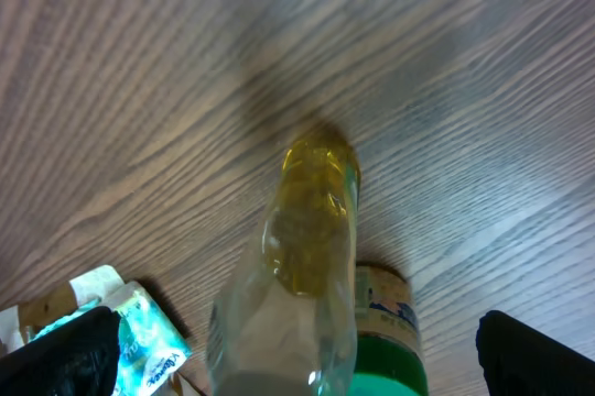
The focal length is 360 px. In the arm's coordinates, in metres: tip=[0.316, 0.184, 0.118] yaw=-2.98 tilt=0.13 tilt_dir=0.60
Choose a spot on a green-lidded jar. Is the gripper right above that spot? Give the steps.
Green-lidded jar: at (391, 337)
Spot straight below the gripper: (306, 327)
Offset right in the picture ≈ 0.035 m
Offset up in the picture ≈ -0.073 m
Picture right, in the arm's axes = (cos(yaw), sin(yaw)) = (cos(-2.98), sin(-2.98)) = (-0.987, -0.161)
Picture up, in the arm's axes = (-sin(yaw), cos(yaw)) = (0.161, -0.987)
Move = offset right × picture right + offset up × picture up = 0.035 × (-0.987, -0.161) + (-0.073) × (0.161, -0.987) = (-0.046, 0.066) m
New position = tip + move = (0.316, 0.184) + (-0.046, 0.066) = (0.270, 0.250) m
Length of the move = √((-0.046)² + 0.066²) = 0.080 m
Lined up (within 0.02 m)? 0.080 ≥ 0.02, so no
